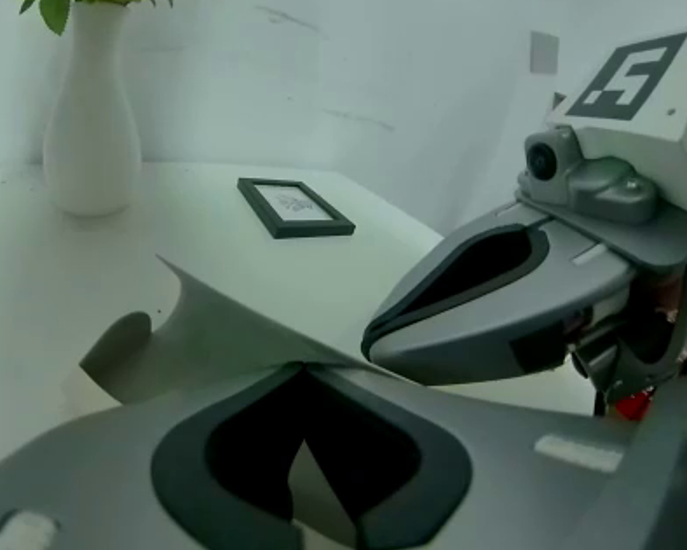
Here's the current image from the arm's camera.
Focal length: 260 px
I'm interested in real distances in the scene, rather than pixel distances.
- How far is the spot at column 297, row 280 away from the spot at column 250, row 309?
- Approximately 5.9 centimeters.
- Identify the one closer to the camera: the slim white vase or the spot at column 375, row 95.
- The slim white vase.
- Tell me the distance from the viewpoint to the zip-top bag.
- No zip-top bag in this image.
